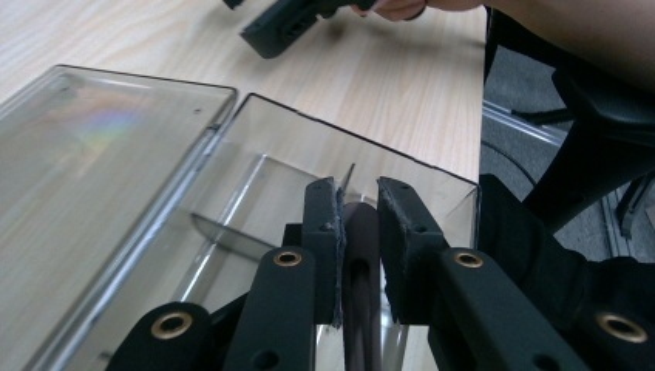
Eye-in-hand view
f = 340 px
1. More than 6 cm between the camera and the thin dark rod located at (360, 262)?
yes
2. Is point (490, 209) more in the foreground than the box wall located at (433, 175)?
no
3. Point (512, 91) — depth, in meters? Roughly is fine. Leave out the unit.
1.39
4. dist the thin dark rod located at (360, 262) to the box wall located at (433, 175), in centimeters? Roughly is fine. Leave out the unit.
9
